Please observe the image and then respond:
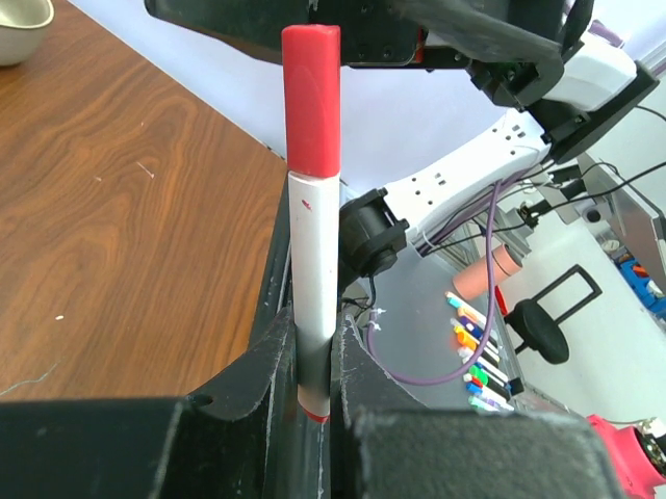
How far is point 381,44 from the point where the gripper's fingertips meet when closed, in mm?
104

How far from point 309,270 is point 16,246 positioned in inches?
13.02

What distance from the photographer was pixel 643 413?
183.8cm

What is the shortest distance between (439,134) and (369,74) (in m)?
0.169

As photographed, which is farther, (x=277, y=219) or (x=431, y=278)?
(x=431, y=278)

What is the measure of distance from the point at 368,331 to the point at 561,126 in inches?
13.56

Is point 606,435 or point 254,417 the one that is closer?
point 254,417

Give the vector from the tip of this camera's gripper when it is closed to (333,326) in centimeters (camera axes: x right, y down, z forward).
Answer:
(0.6, -0.3, -3.0)

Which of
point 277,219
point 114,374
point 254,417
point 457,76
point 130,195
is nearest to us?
point 254,417

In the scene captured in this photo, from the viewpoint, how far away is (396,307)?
664 millimetres

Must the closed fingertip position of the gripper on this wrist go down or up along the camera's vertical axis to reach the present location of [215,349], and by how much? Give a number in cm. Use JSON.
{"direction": "down", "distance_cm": 7.0}

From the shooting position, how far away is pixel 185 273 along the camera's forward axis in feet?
1.381

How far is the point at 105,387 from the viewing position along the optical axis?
0.306 metres

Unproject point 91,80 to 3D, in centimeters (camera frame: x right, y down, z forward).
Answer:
(-30.5, -21.1, 49.2)

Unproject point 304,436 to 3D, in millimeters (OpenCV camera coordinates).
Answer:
(-35, 181, 398)

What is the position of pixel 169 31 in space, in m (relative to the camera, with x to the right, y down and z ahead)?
(-0.269, -0.349, 0.633)

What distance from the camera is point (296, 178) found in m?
0.092

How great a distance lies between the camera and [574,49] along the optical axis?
28.3cm

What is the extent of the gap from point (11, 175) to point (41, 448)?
0.425 meters

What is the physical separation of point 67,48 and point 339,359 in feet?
1.944

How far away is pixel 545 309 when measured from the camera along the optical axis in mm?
2136

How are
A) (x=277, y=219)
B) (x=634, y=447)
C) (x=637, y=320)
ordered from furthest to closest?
(x=637, y=320), (x=634, y=447), (x=277, y=219)

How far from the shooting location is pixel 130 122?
0.496 m

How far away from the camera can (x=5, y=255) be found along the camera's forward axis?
31.2cm

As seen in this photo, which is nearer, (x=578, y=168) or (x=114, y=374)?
(x=114, y=374)

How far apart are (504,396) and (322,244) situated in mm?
726

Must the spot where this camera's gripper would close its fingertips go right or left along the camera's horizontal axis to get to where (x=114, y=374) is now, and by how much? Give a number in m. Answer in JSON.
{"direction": "left", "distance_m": 0.168}
